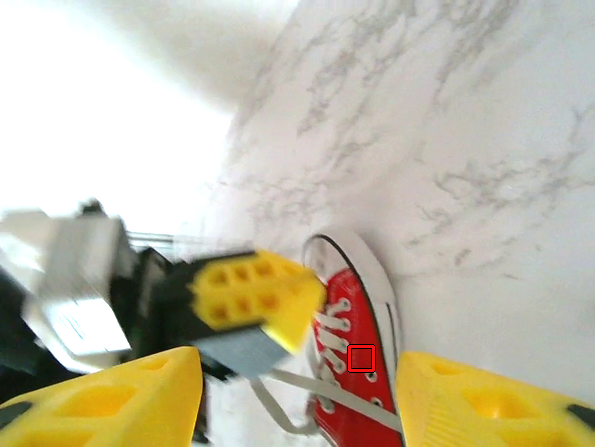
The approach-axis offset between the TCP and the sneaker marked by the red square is 5 inches.
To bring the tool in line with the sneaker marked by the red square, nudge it right.
